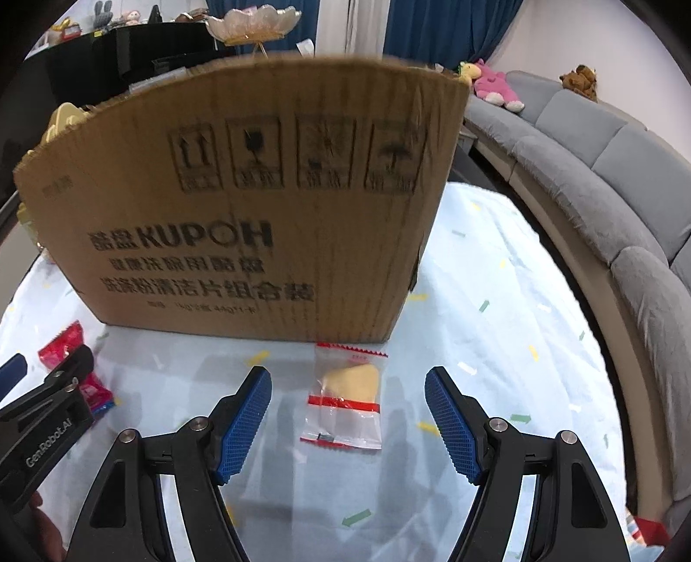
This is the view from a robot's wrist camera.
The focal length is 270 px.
Compared with pixel [480, 261], is pixel [328, 246] farther from the camera? Answer yes or no. -> No.
Compared with pixel [273, 457], is pixel [468, 422] farther from the camera? Answer yes or no. -> No.
Compared with pixel [125, 211], is pixel [160, 431] farther from the camera? Answer yes or no. -> Yes.
Depth estimate for pixel [311, 311], please. [m] Round it. Answer in a sentence. -> Pixel [311, 311] has a depth from the camera of 0.13 metres.
If you stretched a string from pixel [160, 431] straight to pixel [125, 211], how long would it be? [m] Round it. Answer in a sentence. -> The estimated distance from pixel [125, 211] to pixel [160, 431] is 0.12 metres.
